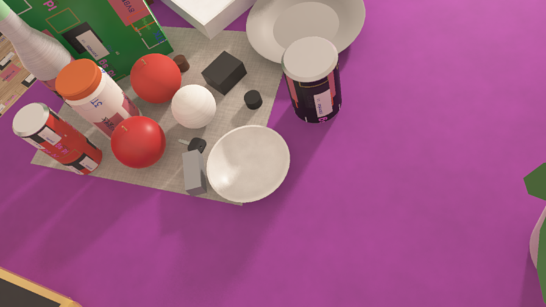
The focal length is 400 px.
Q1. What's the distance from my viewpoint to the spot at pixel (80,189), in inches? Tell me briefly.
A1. Maybe 24.6 inches.

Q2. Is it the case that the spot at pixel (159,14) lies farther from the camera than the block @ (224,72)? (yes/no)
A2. Yes

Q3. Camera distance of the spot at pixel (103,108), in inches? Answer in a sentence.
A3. The depth is 22.5 inches.

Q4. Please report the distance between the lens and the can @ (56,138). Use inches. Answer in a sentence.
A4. It's roughly 21.5 inches from the lens.

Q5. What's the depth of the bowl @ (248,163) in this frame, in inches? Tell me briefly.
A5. Somewhere near 22.9 inches.

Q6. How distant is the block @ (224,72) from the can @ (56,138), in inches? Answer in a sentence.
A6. It comes to 10.2 inches.

